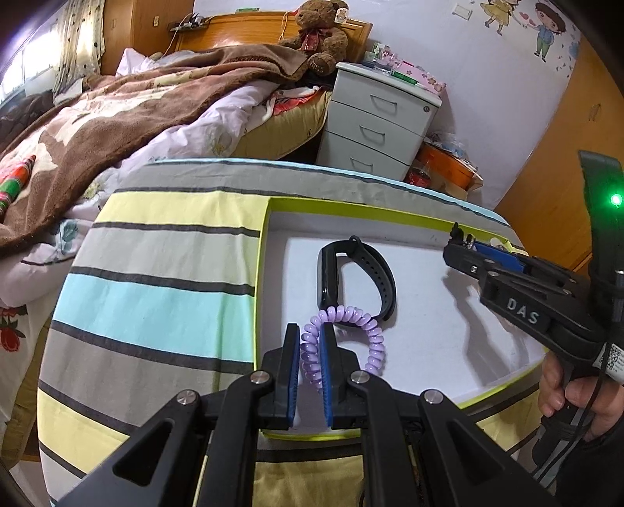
How much larger is the depth of the point at x=480, y=309 than that of the point at x=146, y=306? Roughly is fine. 2 in
How much larger is the depth of the point at x=218, y=184 than that of the point at x=369, y=349? Roughly is fine. 3 in
How much larger is the depth of the point at x=306, y=226 than that of the point at x=182, y=381? Roughly is fine. 3 in
how far away is the point at x=107, y=308 from the camera in this shot
Roughly is fine. 5 in
Distance, the point at x=182, y=381 to the point at x=480, y=309? Roughly is fine. 10 in
